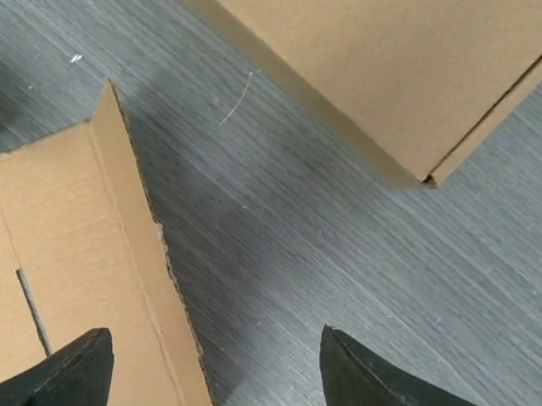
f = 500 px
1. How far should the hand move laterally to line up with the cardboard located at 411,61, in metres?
My estimate is 0.070 m right.
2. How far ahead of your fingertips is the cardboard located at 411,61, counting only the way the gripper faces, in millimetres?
About 86 mm, forward only.
